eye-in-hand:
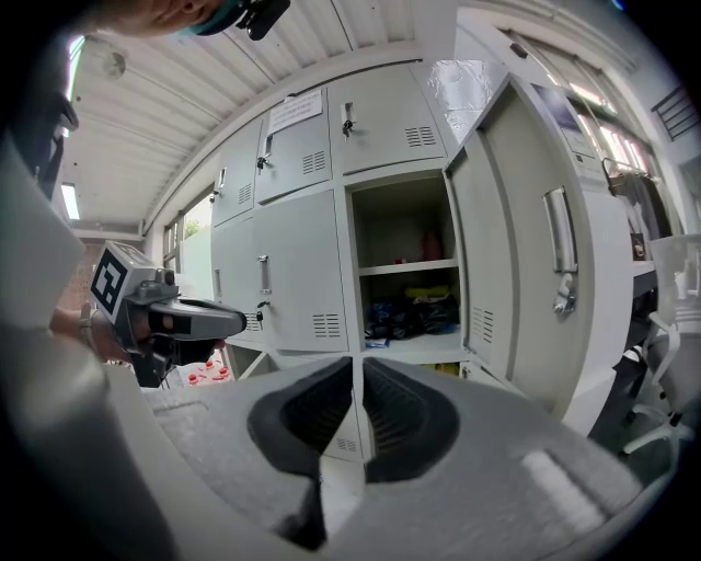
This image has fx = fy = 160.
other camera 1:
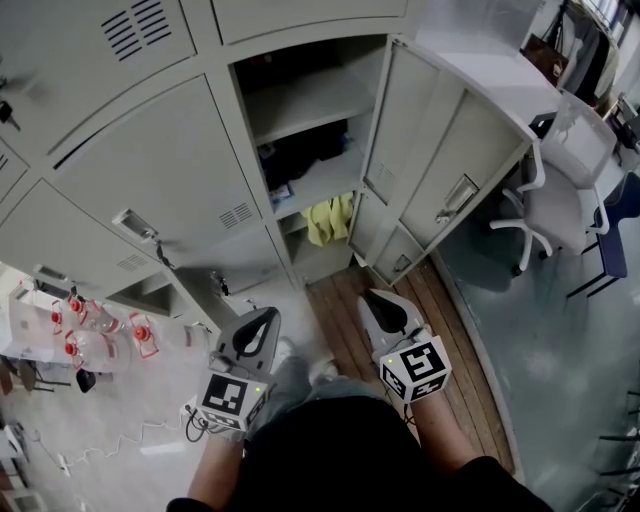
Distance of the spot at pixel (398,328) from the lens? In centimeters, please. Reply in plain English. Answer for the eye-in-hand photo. That's 43.8 centimeters.
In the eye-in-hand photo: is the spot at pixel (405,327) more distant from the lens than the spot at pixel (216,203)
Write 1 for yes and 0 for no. 0
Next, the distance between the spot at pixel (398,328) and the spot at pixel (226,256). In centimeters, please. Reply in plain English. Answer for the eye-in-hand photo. The distance is about 63.1 centimeters.
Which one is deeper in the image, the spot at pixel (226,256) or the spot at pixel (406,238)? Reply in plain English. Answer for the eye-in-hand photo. The spot at pixel (406,238) is deeper.
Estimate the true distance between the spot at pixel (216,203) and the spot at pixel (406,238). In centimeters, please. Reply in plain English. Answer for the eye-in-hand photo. I'd say 85.6 centimeters.
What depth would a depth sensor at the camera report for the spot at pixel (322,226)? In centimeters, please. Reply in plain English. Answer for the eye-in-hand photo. Around 40.2 centimeters.
